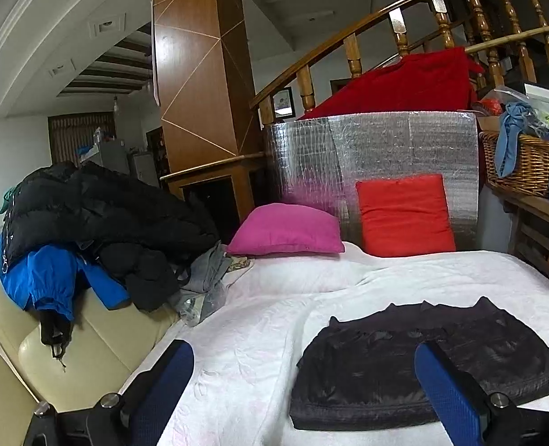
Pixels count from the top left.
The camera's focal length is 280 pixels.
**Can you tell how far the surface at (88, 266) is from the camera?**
60.2 cm

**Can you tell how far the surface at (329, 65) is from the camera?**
366.4 cm

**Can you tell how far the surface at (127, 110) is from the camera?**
408.7 cm

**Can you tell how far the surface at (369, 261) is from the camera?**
91.3 cm

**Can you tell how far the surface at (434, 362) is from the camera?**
8.2 cm

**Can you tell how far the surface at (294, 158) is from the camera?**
126.1 cm

